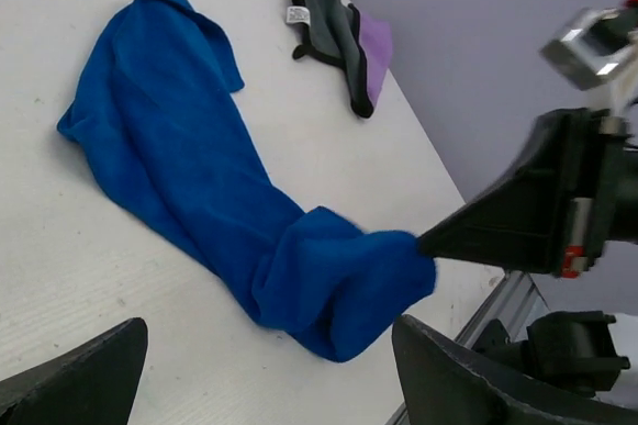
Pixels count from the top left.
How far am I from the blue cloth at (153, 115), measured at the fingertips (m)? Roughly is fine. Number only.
0.27
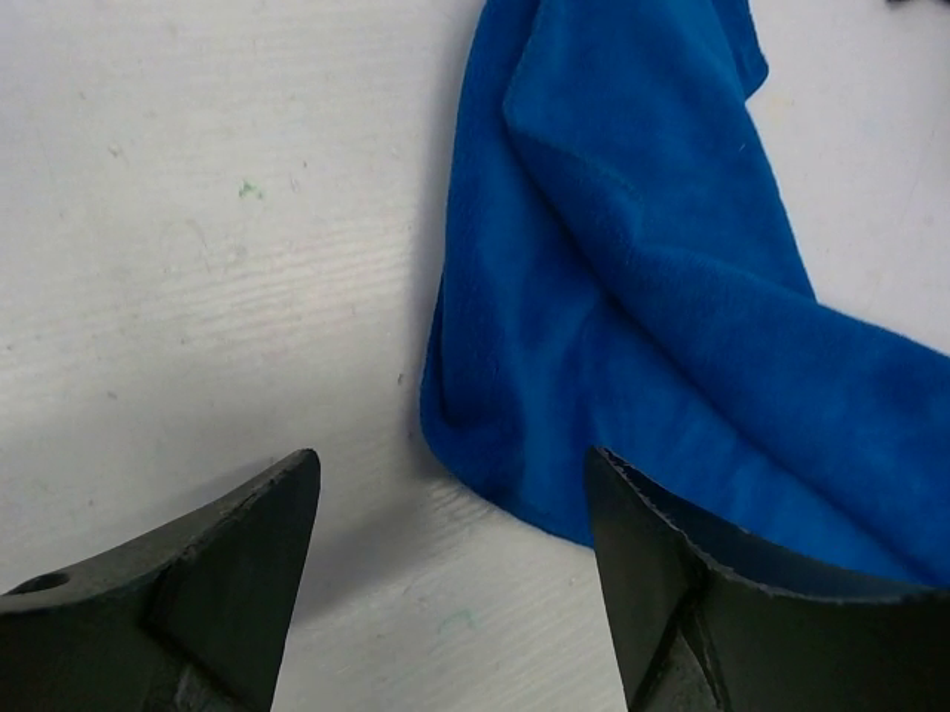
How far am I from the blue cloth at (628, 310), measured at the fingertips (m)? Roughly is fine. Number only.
0.09
